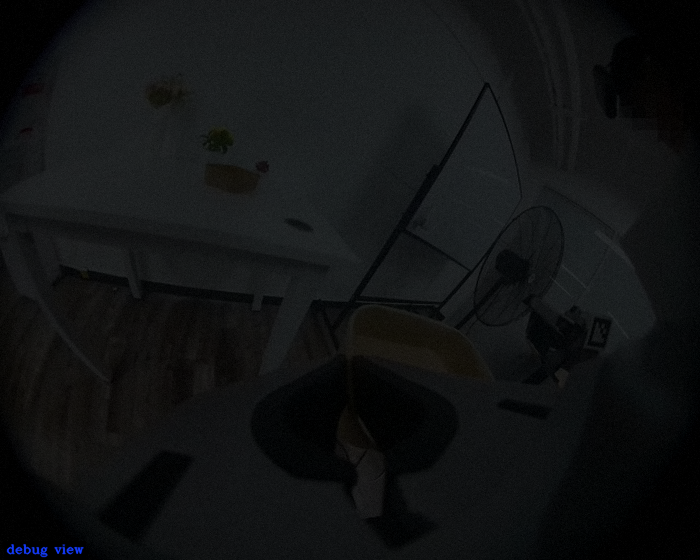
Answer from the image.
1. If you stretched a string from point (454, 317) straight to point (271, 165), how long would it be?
It's about 258.7 centimetres.
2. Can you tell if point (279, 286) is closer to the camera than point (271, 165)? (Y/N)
N
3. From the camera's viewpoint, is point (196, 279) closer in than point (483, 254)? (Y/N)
Y
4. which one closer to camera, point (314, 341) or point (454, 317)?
I'd say point (314, 341).
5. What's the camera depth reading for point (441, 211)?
Around 74.3 centimetres.
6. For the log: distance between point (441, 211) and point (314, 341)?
106.7 centimetres or so.
